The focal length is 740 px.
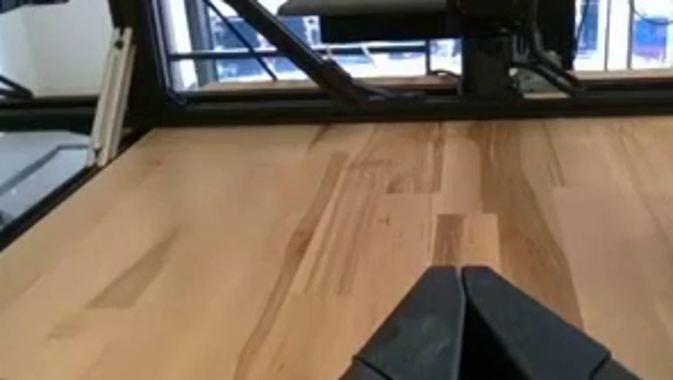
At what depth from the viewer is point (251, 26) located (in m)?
0.77

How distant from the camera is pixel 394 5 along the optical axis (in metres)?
1.07

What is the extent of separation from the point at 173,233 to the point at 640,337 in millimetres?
336

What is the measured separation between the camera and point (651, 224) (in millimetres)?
501

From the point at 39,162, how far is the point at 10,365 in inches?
14.25

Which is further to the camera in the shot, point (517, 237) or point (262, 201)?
point (262, 201)

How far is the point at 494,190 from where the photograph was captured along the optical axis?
1.899 feet

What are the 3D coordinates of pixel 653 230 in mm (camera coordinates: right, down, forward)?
(218, 28, 490)

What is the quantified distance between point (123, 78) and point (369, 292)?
0.41 m

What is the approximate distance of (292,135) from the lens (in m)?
0.75

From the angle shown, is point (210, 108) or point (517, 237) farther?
point (210, 108)

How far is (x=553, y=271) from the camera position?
1.496ft

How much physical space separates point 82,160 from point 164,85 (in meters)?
0.12

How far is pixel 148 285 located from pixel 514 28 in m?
0.43

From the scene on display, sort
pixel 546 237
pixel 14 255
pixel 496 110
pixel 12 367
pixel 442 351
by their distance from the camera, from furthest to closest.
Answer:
1. pixel 496 110
2. pixel 14 255
3. pixel 546 237
4. pixel 12 367
5. pixel 442 351

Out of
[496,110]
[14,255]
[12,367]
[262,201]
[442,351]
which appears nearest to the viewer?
[442,351]

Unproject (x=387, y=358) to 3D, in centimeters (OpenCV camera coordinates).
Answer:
(0.5, 1.7, 7.5)

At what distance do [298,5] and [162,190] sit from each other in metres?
0.55

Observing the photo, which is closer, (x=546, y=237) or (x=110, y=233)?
(x=546, y=237)

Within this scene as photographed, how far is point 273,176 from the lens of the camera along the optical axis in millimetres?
647

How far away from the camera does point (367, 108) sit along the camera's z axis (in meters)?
0.77

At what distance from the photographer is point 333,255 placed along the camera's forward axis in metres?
0.50

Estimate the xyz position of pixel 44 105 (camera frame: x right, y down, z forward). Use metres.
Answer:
(-0.322, -0.094, 0.846)
